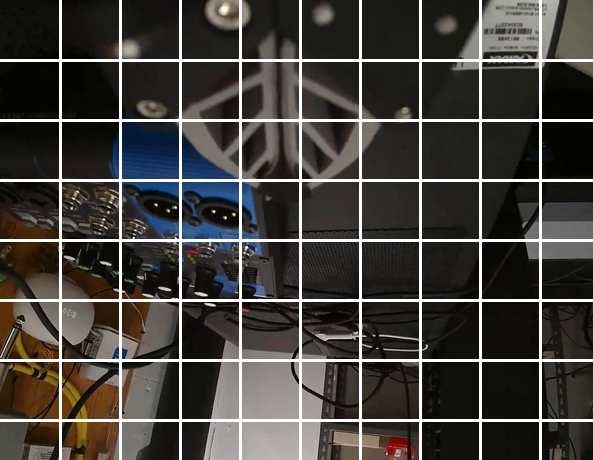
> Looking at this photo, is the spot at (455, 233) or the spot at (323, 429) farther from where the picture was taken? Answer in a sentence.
The spot at (323, 429), it's more distant.
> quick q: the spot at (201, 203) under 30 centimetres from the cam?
Yes
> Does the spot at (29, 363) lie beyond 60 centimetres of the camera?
Yes
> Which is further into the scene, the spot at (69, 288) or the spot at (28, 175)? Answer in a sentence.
That's the spot at (69, 288).
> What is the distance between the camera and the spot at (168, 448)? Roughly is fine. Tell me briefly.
Depth: 144 centimetres.
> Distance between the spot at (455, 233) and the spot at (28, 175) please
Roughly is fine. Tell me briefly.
Just about 23 centimetres.
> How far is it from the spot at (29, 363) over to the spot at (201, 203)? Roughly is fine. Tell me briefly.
Roughly 125 centimetres in a straight line.
